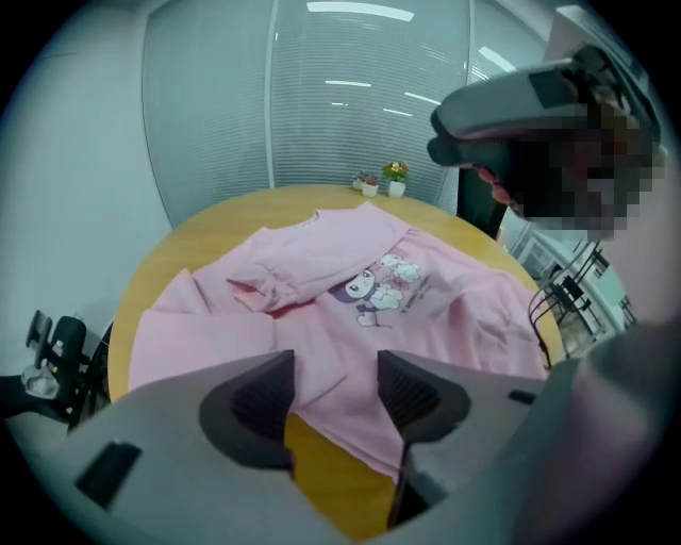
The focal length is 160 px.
| the point at column 210, row 361–the point at column 365, row 352 distance (mm) | 138 |
| the point at column 365, row 352 vs the point at column 472, row 244 closest | point at column 365, row 352 |
| camera-to-point at column 282, row 253 distance (mm) | 243 |
| depth to the point at column 383, row 295 (mm) | 199 |
| 3D dist the point at column 383, row 295 to the point at column 282, row 253 (mm) | 163 |
| the point at column 264, row 269 camera depth (mm) | 192 |
